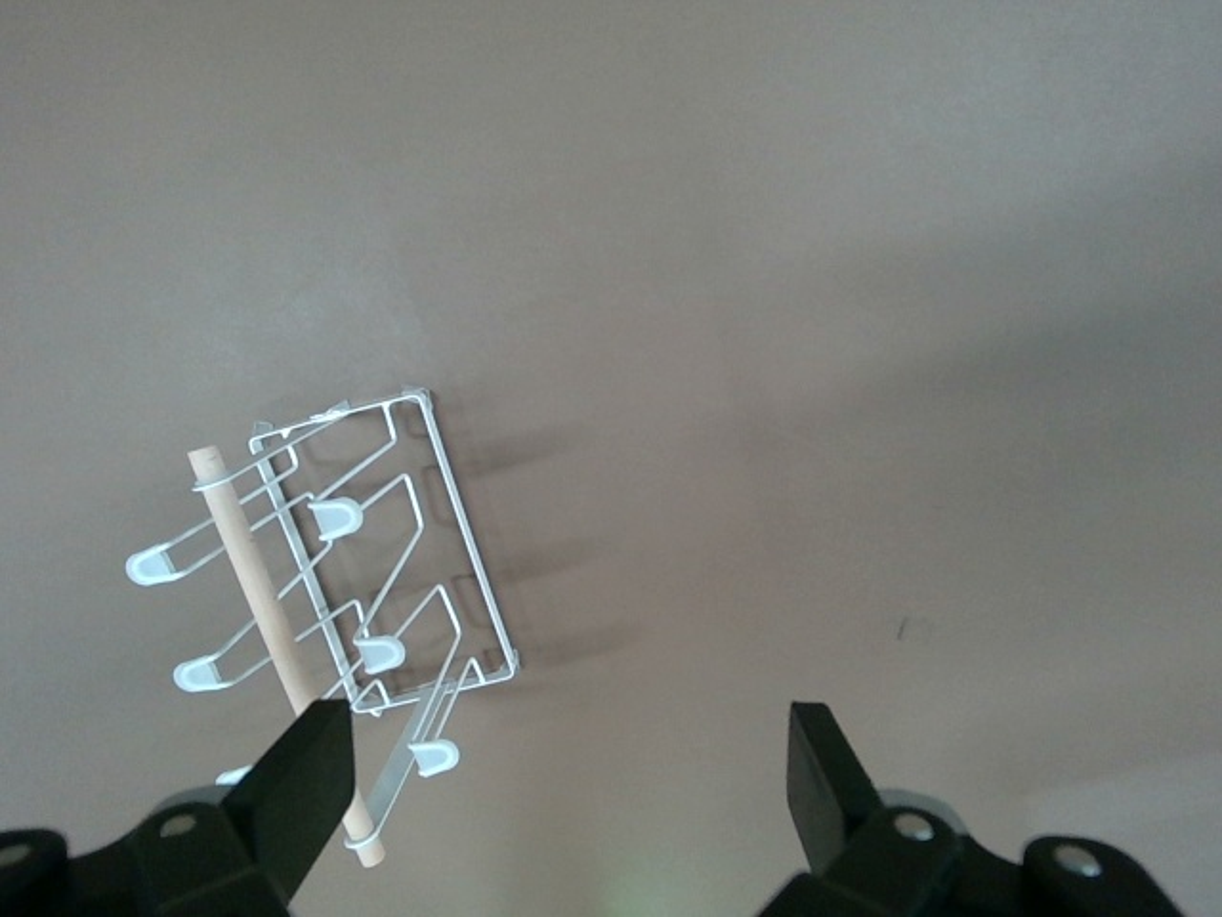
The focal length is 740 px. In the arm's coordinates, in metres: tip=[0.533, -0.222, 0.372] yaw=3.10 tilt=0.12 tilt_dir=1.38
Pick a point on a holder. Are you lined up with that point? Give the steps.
Holder: pixel (270, 612)
Going straight down, the gripper lands at: (611, 444)
Offset right in the picture ≈ -0.172 m
Offset up in the picture ≈ -0.052 m
Picture right, in the arm's axes = (cos(yaw), sin(yaw)) = (cos(3.10), sin(3.10)) = (-0.999, 0.042)
Picture up, in the arm's axes = (-sin(yaw), cos(yaw)) = (-0.042, -0.999)
Move = offset right * picture right + offset up * picture up = -0.172 * (-0.999, 0.042) + (-0.052) * (-0.042, -0.999) = (0.174, 0.045) m
Goal = tip + move = (0.533, -0.222) + (0.174, 0.045) = (0.707, -0.177) m
Length of the move = sqrt(0.174^2 + 0.045^2) = 0.180 m
Lined up (within 0.02 m)? 0.180 >= 0.02, so no
